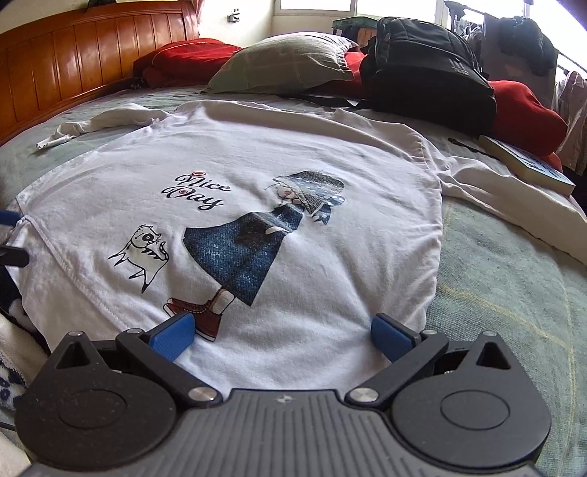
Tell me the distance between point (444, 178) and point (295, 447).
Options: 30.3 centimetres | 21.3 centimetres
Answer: 30.3 centimetres
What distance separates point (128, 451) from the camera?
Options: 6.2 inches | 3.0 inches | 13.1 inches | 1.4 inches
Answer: 1.4 inches
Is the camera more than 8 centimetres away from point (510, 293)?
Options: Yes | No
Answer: Yes
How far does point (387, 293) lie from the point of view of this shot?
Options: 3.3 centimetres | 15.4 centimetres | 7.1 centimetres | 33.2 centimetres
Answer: 15.4 centimetres
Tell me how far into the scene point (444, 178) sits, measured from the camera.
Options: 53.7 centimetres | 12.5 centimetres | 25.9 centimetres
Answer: 25.9 centimetres
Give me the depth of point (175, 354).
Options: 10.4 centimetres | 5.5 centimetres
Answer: 10.4 centimetres
